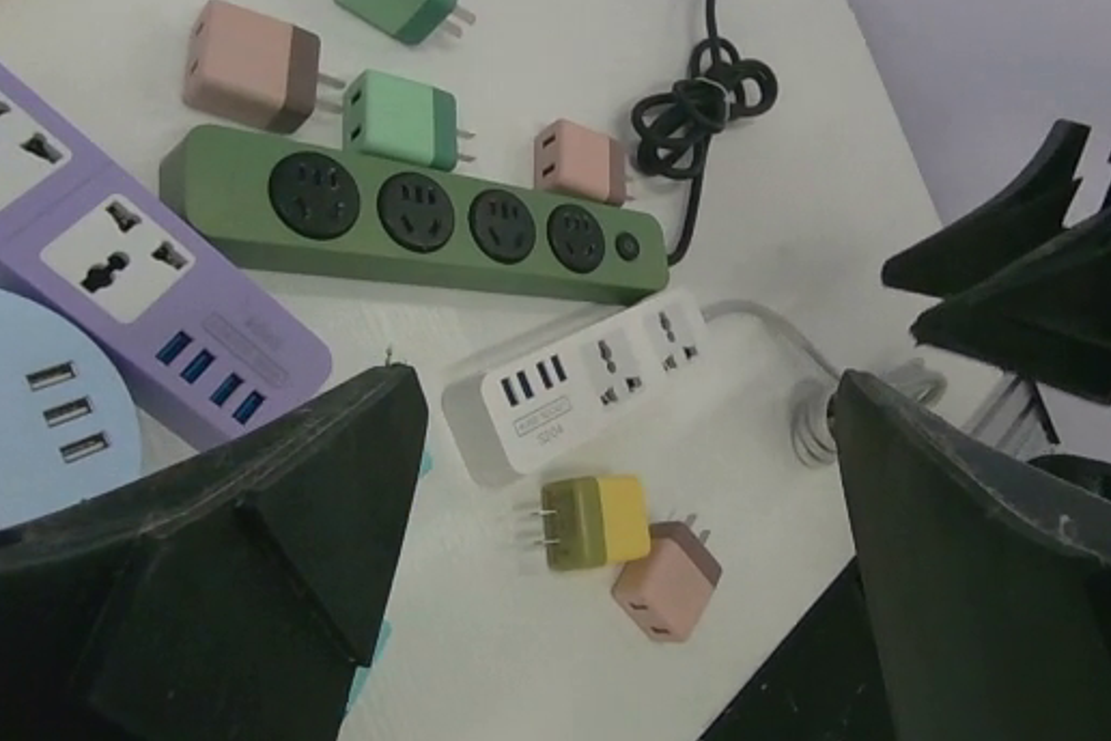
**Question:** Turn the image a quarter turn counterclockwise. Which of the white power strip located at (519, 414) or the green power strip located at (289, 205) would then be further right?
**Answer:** the white power strip

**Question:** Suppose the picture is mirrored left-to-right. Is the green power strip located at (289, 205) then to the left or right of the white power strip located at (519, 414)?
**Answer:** right

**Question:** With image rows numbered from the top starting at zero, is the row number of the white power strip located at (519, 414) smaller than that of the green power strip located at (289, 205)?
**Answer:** no

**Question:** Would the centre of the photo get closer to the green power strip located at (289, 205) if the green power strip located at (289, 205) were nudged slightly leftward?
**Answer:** no

